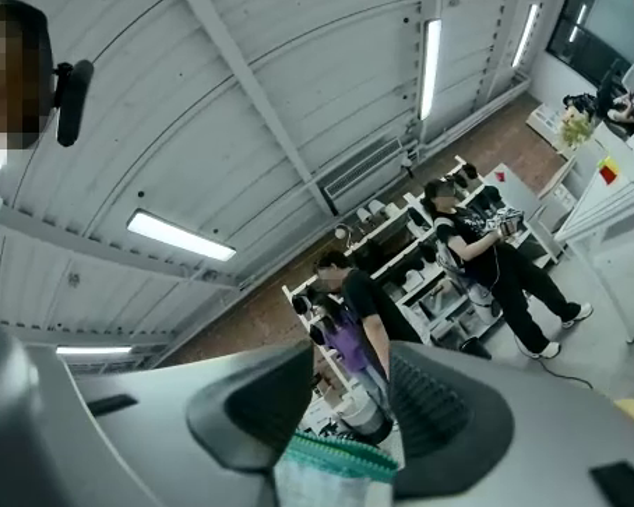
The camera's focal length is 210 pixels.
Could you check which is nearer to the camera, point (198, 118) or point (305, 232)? Point (198, 118).
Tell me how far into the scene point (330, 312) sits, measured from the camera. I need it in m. About 2.08 meters.
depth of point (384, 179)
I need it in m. About 3.12 meters.
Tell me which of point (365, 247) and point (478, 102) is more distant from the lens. Point (478, 102).
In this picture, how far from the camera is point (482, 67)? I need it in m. About 2.21 meters.
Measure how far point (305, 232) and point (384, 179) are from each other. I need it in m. About 1.63 meters.
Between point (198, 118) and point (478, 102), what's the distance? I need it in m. About 4.84 meters.
